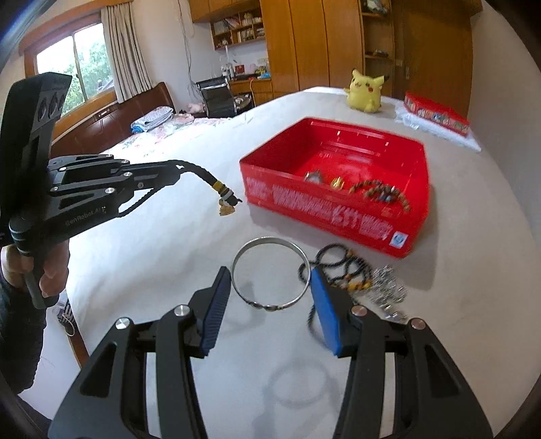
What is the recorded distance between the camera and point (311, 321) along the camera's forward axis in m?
0.179

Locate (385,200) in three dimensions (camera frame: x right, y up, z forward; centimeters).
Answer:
(17.0, 3.2, 27.7)

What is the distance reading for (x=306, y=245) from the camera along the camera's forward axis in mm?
246

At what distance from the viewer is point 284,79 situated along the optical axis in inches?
79.58

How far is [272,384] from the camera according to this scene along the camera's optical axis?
0.455 feet

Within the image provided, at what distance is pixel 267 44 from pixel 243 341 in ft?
8.795

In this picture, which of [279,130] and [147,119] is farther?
[147,119]

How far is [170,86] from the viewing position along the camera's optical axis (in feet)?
6.968

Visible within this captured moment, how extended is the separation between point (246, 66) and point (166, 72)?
128.2 centimetres

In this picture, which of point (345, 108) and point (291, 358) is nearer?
point (291, 358)

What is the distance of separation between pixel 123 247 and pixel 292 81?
2.427 m

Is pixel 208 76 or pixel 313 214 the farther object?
pixel 208 76

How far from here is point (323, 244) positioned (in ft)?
0.800

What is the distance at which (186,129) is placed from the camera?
1.785 m

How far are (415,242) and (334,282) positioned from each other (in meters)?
0.130

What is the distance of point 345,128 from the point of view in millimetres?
366

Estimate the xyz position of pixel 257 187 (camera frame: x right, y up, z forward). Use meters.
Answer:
(-0.019, 0.046, 0.281)

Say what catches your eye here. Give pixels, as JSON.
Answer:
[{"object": "silver bangle", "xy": [270, 274]}, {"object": "silver chain", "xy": [385, 284]}, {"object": "black bead necklace", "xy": [332, 267]}]
